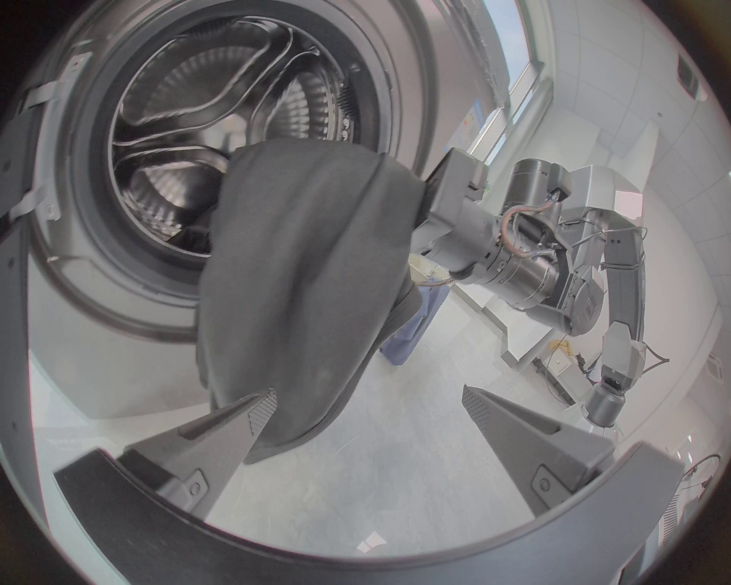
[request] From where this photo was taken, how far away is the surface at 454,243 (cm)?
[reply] about 12.4 cm
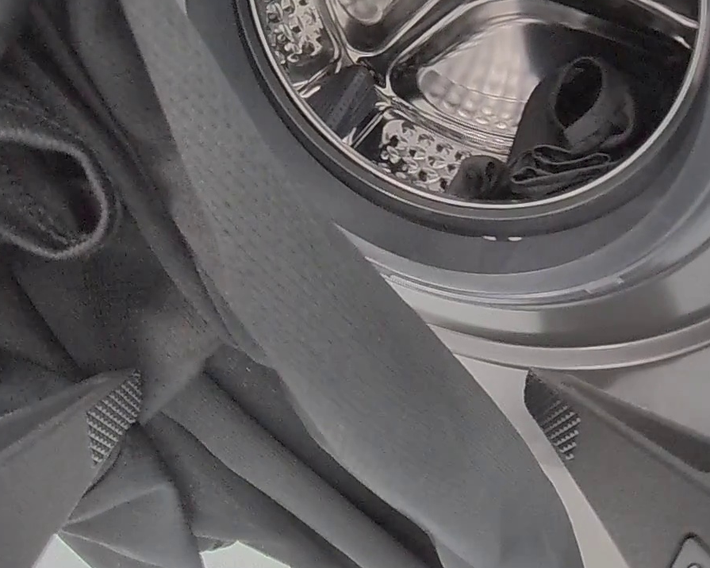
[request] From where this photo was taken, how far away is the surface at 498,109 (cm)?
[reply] about 47.5 cm
